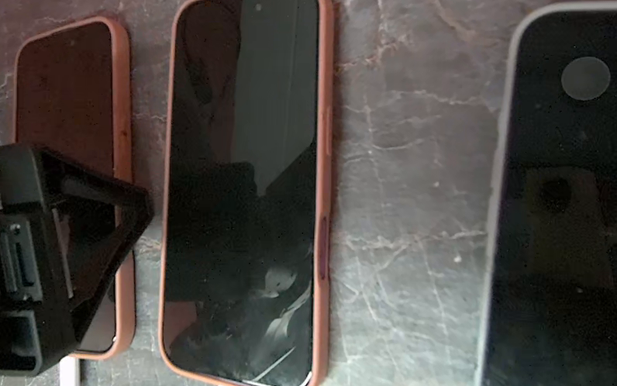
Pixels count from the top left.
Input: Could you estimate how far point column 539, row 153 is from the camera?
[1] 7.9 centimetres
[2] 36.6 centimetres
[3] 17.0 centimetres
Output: 3
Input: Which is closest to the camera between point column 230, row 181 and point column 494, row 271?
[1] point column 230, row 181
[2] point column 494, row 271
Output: 2
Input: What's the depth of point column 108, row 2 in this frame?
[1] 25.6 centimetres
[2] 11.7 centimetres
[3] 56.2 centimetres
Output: 1
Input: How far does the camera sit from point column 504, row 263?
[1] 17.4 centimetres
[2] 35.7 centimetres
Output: 1
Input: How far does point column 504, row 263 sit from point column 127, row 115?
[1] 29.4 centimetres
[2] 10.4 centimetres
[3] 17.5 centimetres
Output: 3
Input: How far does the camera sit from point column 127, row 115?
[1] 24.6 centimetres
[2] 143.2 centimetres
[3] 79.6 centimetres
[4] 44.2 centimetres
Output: 1
